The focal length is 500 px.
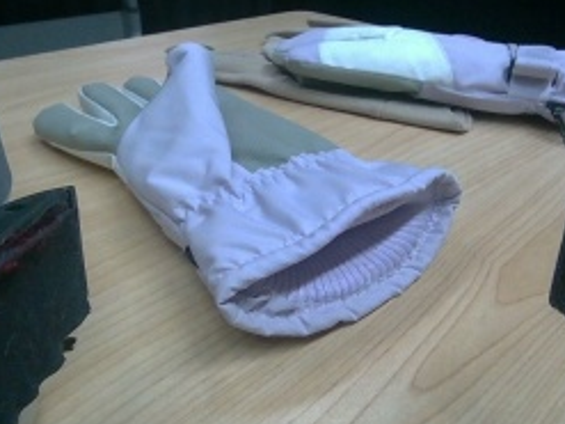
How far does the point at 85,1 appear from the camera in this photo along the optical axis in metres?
1.005

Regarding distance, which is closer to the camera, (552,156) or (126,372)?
(126,372)

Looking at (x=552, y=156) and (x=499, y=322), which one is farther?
(x=552, y=156)

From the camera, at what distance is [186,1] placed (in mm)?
1091

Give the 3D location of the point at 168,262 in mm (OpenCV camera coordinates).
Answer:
(-49, 21, 212)

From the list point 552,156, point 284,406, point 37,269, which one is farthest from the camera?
point 552,156

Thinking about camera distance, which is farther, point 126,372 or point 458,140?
point 458,140

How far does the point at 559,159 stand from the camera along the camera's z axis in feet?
1.006

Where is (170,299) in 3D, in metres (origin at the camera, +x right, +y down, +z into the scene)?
(-0.043, 0.034, 0.193)

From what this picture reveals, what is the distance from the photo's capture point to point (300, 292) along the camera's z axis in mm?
178

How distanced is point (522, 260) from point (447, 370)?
0.259 ft

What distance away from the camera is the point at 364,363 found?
0.169m

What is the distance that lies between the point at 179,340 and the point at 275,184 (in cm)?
6.8

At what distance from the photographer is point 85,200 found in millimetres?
251

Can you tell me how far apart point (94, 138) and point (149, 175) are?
2.88 inches

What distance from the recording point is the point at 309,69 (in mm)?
361

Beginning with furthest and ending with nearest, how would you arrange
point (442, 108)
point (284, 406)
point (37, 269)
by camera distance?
1. point (442, 108)
2. point (284, 406)
3. point (37, 269)

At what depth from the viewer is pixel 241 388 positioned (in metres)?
0.159

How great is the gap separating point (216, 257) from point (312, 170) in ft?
0.193

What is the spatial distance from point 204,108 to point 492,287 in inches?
5.85

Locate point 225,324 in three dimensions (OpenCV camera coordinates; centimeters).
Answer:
(-2.1, 4.1, 18.2)

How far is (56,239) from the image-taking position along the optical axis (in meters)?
0.074

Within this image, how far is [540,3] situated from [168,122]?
0.571m
